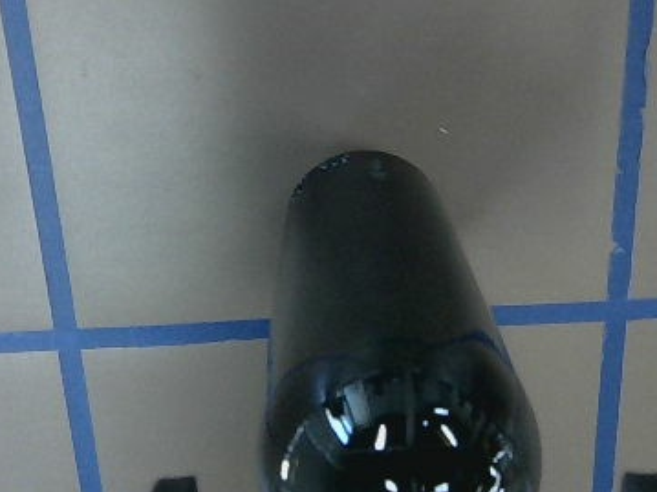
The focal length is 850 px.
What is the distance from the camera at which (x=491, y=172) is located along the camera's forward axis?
13.64 inches

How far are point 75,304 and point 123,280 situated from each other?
0.02 meters

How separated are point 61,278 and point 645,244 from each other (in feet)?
0.82

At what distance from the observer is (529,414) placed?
213 mm

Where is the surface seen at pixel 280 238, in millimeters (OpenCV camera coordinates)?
(-20, -3, 357)

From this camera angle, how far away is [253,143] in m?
0.34

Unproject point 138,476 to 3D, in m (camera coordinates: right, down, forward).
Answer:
(-0.089, 0.107, 0.402)

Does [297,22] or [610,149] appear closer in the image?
[297,22]

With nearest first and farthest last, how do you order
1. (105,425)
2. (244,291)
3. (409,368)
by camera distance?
1. (409,368)
2. (244,291)
3. (105,425)

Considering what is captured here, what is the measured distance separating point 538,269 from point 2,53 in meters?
0.23

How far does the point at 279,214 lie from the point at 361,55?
74 mm

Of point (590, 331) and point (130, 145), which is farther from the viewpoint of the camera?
point (590, 331)

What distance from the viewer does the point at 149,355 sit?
378 millimetres

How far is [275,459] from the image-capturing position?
7.79 inches

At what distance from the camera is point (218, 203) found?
35.1cm

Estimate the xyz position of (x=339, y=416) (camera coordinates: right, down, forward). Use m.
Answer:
(0.002, 0.038, 0.190)

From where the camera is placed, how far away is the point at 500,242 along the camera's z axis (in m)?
0.36

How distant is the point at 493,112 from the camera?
0.34 m

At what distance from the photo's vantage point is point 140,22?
1.055 ft

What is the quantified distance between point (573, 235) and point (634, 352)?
65mm

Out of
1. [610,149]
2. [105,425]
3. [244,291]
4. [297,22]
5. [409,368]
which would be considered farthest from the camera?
[105,425]

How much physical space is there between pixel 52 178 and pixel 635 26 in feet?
0.79

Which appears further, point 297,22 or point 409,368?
point 297,22
